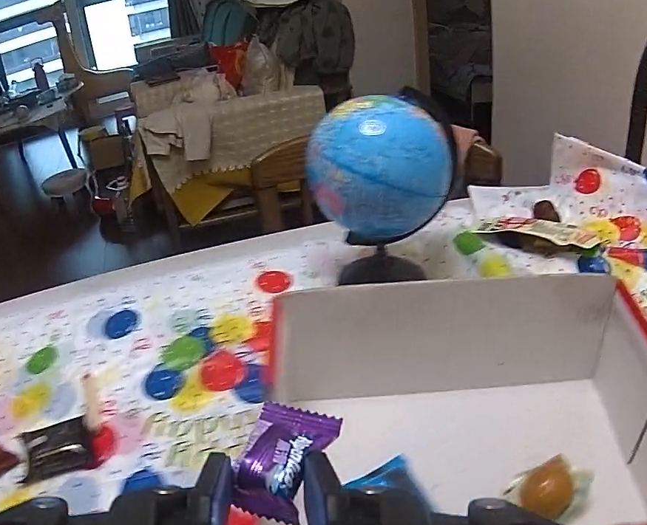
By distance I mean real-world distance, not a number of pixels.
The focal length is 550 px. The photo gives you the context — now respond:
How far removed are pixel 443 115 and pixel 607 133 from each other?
1.917 feet

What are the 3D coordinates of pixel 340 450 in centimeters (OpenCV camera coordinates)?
(1.5, 14.5, 41.1)

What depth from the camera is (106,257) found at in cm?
229.8

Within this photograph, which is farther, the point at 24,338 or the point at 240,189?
the point at 240,189

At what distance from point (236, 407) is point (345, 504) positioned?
380 mm

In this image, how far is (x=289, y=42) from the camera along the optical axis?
80.61 inches

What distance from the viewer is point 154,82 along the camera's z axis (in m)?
2.653

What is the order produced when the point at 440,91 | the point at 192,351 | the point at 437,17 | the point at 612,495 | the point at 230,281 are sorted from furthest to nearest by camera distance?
1. the point at 437,17
2. the point at 440,91
3. the point at 230,281
4. the point at 192,351
5. the point at 612,495

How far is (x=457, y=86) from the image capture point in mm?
3400

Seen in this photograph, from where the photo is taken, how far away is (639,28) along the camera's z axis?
762 mm

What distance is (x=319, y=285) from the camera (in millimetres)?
610

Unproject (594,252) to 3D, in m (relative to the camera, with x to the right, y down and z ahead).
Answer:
(0.328, -0.021, 0.610)

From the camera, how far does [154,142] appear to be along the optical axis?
6.333 ft

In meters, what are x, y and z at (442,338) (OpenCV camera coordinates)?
(0.095, 0.059, 0.430)

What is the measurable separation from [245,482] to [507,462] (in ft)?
1.051

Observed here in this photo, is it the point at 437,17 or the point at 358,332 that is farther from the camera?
the point at 437,17

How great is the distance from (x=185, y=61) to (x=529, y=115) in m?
2.140

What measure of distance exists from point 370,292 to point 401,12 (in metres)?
2.000

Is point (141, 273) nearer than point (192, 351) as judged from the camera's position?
No

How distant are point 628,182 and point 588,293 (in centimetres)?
32.7

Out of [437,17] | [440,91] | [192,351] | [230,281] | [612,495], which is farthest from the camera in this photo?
[437,17]

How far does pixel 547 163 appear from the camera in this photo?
3.676 feet

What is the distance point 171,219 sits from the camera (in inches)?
84.72
